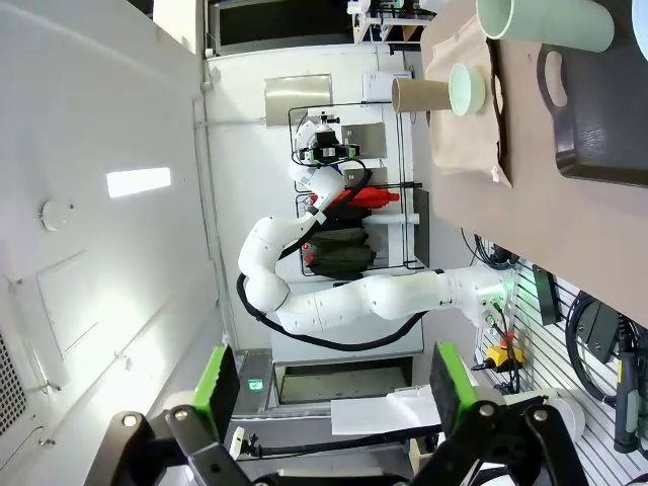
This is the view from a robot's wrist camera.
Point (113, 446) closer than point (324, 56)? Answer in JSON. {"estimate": true}
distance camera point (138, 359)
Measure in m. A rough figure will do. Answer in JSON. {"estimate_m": 2.3}
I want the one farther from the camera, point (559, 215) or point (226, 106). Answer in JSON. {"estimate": "point (226, 106)"}
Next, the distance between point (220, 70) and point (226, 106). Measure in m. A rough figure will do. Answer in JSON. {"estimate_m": 0.5}
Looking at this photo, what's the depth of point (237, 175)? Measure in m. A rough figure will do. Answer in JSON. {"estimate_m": 4.3}
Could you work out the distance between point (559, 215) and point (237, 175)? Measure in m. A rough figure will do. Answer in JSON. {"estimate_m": 4.2}
